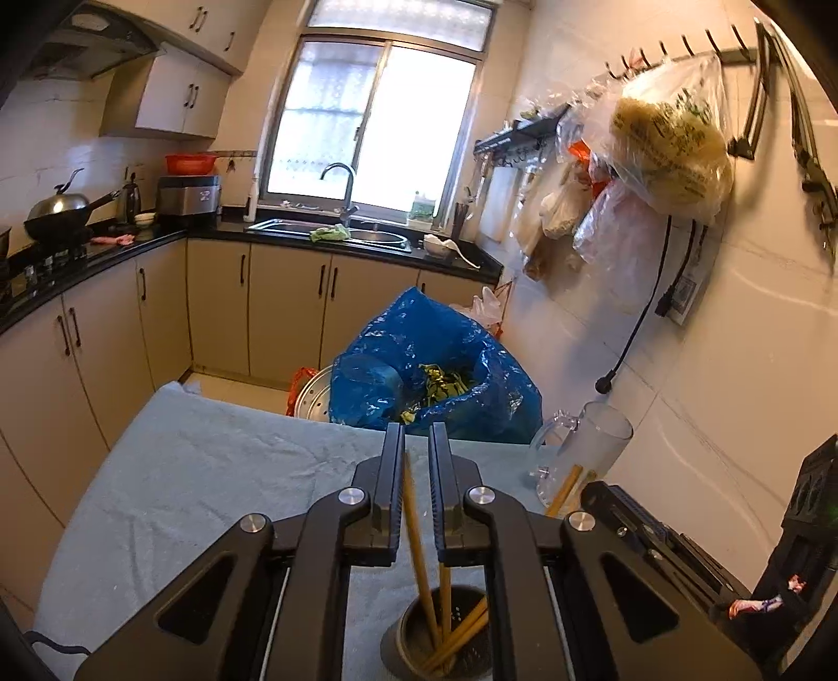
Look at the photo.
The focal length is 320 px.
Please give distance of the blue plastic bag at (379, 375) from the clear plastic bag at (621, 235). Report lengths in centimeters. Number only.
57.2
